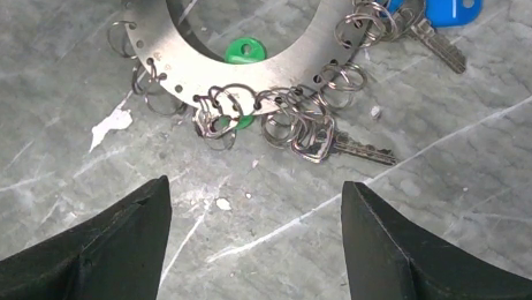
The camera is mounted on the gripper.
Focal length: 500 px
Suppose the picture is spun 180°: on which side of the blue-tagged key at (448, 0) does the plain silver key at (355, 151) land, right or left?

right

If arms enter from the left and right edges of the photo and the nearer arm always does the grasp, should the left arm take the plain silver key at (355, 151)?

no

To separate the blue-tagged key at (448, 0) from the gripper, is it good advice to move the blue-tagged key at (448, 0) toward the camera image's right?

yes

